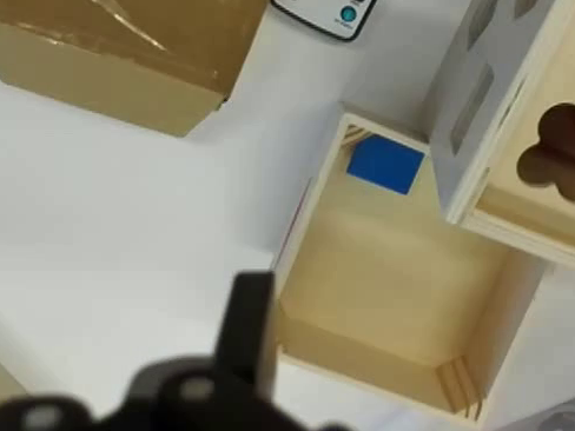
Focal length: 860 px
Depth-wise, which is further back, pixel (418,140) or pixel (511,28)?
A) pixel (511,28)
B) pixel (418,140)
B
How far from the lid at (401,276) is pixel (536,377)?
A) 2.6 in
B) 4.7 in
B
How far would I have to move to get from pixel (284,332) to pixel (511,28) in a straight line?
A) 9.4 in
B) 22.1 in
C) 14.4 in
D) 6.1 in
A
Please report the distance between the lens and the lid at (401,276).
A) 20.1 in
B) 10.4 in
A
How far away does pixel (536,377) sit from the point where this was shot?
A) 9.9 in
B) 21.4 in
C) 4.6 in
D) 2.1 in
B
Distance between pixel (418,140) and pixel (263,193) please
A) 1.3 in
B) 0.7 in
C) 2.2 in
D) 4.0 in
D
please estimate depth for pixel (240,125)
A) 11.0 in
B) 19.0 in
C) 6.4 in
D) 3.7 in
B
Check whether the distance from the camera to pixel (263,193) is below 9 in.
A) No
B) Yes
A
